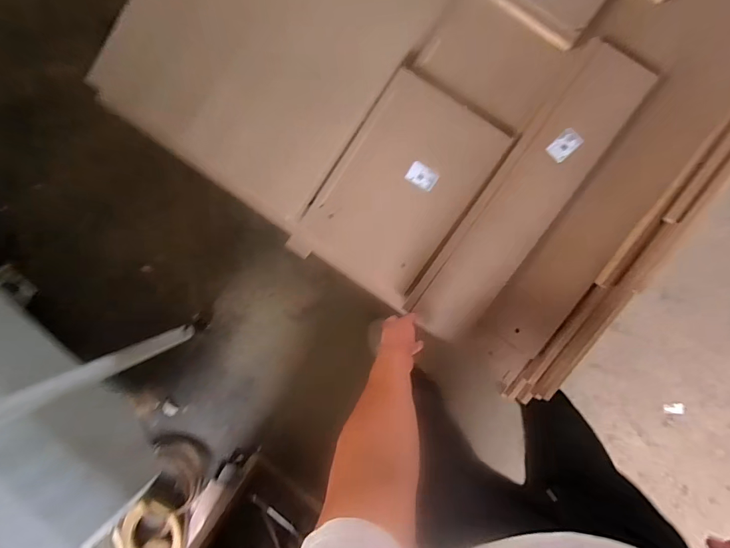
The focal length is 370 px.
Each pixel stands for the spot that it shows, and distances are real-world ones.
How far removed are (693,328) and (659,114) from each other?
75.6 cm

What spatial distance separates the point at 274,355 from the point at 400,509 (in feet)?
3.887

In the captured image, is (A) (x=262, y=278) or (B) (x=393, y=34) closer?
(B) (x=393, y=34)

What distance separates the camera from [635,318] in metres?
1.244

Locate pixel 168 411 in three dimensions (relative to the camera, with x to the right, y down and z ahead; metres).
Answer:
(-0.760, 0.531, 1.435)

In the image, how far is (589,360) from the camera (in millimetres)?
1272

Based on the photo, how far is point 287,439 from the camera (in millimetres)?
1480

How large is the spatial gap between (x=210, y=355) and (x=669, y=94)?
160.0cm

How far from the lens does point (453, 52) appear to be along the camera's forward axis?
29.80 inches

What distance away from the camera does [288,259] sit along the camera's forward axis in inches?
54.04

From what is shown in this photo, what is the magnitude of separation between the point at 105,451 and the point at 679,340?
1779mm

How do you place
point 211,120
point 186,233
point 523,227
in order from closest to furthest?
point 523,227 → point 211,120 → point 186,233

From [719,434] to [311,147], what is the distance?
1.584 m

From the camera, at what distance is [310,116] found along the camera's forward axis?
85.6 cm

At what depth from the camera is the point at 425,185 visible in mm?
793

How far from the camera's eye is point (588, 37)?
73.7cm

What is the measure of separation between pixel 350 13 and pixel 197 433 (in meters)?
1.490

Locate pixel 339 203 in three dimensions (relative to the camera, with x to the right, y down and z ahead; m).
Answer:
(-0.058, -0.158, 0.836)

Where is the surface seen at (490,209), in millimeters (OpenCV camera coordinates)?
(264, -135, 781)

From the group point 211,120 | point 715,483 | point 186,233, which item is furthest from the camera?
point 186,233

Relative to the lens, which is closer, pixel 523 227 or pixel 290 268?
pixel 523 227

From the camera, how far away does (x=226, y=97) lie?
88.2 cm

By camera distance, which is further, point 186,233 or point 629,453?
point 186,233
